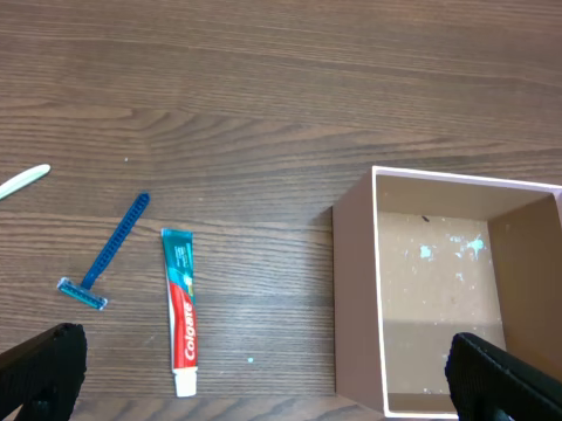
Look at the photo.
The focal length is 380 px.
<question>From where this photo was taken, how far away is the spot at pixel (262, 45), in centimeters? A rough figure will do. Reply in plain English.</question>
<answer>From the viewpoint of this photo, the spot at pixel (262, 45) is 46 centimeters away.</answer>
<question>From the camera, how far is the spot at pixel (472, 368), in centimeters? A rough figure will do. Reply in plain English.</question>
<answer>The camera is separated from the spot at pixel (472, 368) by 9 centimeters.</answer>
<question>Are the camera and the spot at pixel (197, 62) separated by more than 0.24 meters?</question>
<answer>Yes.</answer>
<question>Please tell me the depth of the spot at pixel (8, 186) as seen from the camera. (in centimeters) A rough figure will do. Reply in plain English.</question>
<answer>Measured from the camera, the spot at pixel (8, 186) is 34 centimeters away.</answer>
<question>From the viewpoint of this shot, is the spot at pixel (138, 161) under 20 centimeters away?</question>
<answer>No.</answer>
